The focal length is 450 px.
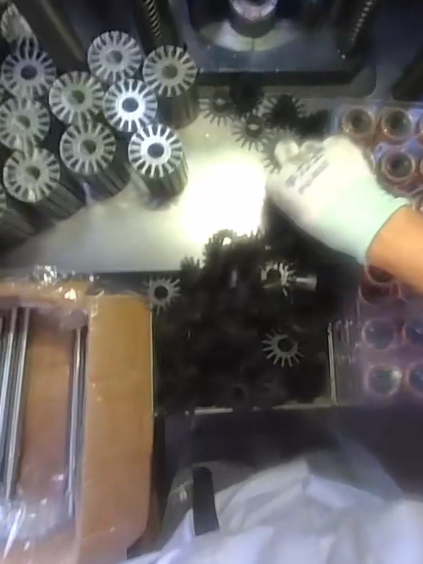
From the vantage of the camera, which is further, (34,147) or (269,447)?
(269,447)

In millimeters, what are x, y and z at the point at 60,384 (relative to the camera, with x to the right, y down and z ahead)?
(-191, 129, 618)

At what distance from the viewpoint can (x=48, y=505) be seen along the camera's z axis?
23.73 inches

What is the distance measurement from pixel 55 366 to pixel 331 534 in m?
0.410

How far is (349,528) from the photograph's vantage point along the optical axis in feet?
1.120

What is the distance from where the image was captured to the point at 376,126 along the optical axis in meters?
0.477

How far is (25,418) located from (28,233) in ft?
0.811

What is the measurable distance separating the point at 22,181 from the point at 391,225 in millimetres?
348

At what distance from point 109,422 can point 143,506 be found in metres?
0.110

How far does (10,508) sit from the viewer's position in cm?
53.2

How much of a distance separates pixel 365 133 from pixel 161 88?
224 mm

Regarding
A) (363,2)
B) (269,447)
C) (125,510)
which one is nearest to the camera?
(363,2)

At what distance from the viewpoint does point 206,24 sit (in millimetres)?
502

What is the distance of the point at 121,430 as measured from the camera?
517mm

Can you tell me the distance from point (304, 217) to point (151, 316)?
0.237 m

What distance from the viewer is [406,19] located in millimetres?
522

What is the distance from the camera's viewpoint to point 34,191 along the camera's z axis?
1.483ft

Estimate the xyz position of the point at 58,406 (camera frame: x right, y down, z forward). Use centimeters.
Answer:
(-19.2, 15.7, 61.8)

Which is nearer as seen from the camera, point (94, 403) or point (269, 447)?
point (94, 403)

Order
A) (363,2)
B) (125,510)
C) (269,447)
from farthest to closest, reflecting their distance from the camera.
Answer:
(269,447)
(125,510)
(363,2)

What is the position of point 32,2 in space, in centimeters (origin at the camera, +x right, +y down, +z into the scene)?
(-14.2, -22.8, 36.3)

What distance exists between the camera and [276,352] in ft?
1.654

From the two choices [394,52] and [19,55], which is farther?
[394,52]
